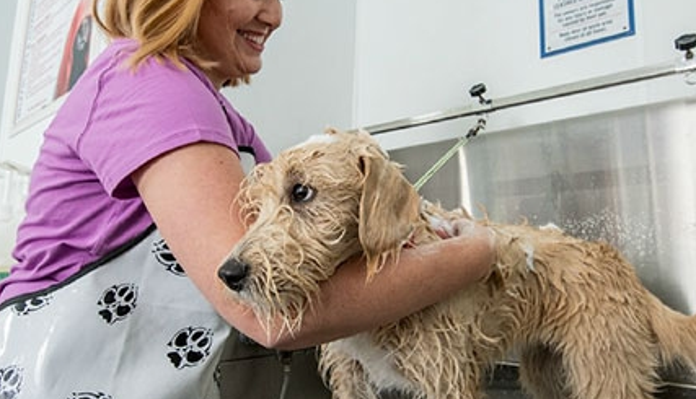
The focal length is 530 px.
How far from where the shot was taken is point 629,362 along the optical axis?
0.93 meters

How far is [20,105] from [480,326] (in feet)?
6.00

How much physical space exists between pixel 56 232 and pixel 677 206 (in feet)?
3.60

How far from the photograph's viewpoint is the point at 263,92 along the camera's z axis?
4.72 feet

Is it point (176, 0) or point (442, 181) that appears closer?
point (176, 0)

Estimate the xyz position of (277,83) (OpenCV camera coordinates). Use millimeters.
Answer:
(-202, -332, 1486)

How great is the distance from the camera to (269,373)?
48.4 inches

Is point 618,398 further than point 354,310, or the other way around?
point 618,398

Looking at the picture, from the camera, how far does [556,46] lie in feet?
4.39

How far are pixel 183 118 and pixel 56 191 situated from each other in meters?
0.21

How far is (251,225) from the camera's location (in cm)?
55

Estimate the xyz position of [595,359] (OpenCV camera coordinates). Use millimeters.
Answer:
(398, 257, 917)

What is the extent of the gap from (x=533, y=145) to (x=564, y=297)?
1.45 feet

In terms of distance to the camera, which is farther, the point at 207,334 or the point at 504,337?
the point at 504,337

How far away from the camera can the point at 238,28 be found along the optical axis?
0.72 metres

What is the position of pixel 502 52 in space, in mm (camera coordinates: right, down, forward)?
(406, -391, 1426)

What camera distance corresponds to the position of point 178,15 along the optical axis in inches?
23.9

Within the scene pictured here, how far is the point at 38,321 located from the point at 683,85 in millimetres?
1248

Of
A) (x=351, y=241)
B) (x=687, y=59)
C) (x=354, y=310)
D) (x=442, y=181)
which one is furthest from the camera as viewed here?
(x=442, y=181)

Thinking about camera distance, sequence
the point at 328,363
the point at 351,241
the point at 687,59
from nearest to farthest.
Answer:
1. the point at 351,241
2. the point at 328,363
3. the point at 687,59

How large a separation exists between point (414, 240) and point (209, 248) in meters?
0.29

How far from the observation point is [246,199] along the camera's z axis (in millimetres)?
556

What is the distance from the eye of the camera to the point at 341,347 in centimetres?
75
